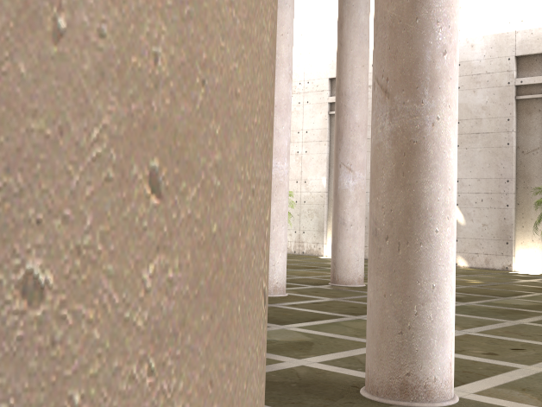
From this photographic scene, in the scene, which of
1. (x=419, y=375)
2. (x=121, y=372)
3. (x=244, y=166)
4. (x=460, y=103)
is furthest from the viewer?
(x=460, y=103)

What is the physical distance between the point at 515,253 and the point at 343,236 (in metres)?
10.4

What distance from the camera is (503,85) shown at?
87.1ft

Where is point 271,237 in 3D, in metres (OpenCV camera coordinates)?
(0.01, 0.67, 15.39)

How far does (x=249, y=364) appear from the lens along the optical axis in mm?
1051

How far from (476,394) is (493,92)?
2112 cm

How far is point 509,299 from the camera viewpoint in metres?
16.6

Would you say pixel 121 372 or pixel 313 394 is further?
pixel 313 394

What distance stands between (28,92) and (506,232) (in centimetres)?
2690

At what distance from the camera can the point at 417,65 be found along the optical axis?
6.84 meters

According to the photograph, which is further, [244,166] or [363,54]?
[363,54]

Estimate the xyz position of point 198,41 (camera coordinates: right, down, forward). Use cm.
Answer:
(-9, -20, 93)

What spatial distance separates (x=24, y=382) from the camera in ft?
2.66

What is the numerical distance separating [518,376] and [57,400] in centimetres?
813

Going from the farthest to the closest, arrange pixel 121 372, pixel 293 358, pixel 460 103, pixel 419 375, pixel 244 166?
1. pixel 460 103
2. pixel 293 358
3. pixel 419 375
4. pixel 244 166
5. pixel 121 372

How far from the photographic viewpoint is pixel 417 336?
6801 mm

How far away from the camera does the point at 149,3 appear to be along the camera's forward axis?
88 centimetres

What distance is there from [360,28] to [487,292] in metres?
6.92

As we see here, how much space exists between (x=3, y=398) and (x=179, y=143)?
340mm

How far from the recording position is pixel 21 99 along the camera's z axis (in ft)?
2.65

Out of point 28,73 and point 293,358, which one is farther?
point 293,358

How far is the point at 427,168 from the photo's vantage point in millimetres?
6830

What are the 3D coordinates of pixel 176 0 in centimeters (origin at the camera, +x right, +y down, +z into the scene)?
(-11, -24, 90)
